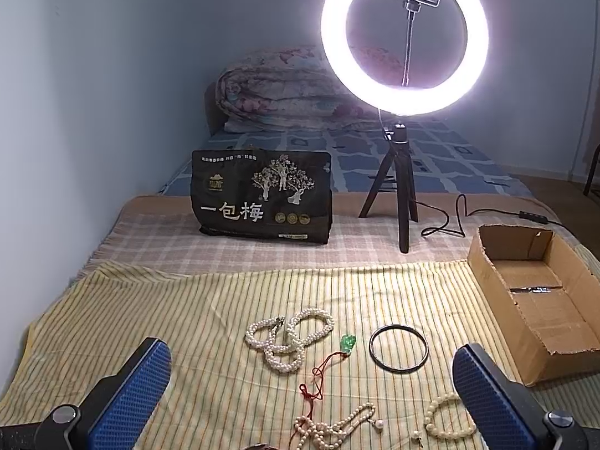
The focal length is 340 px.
Is the black printed bag more than 9.5 cm in width? Format: JSON
Answer: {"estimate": true}
how far between the tripod at (x=397, y=157) and the black printed bag at (x=244, y=192)
Answer in cm. Format: JSON
Answer: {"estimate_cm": 25.6}
What's the distance to the black printed bag from the camera position? Answer in cm. Format: JSON
Answer: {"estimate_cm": 54.9}
From the camera, how far is the tripod at (x=397, y=157)? Answer in cm. Format: JSON
Answer: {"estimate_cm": 52.5}
